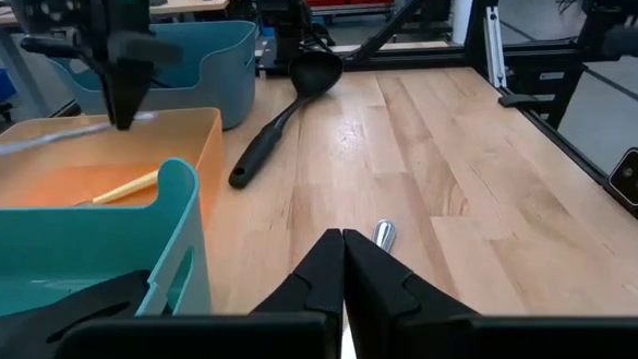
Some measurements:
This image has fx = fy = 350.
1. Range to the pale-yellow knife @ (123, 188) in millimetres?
Maybe 401 mm.
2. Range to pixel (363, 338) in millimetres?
Maybe 77 mm.
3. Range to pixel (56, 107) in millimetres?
Maybe 2772 mm.
